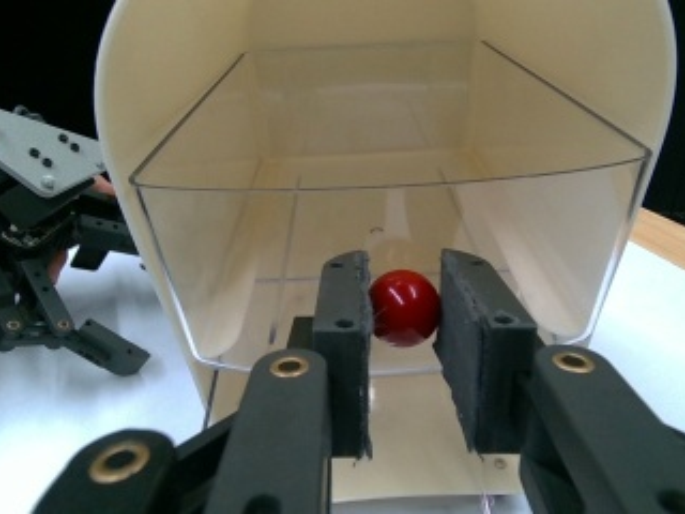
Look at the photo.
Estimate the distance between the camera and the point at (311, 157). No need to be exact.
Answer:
Roughly 32 centimeters
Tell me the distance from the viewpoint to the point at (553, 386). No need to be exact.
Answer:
Roughly 6 centimeters
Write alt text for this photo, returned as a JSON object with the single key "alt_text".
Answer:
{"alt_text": "Robot gripper with a glossy round object between its jaws, facing a clear plastic bin in a rounded housing"}
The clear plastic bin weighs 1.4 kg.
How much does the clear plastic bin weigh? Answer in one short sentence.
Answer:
The clear plastic bin weighs 1.4 kg.
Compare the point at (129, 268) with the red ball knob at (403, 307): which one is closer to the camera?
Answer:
The red ball knob at (403, 307)
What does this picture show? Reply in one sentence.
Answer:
A dark robot gripper holds a shiny red ball in front of a cream-coloured housing with a clear plastic bin, with part of another robot arm visible at the left.
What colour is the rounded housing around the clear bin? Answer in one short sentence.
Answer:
The housing is cream.
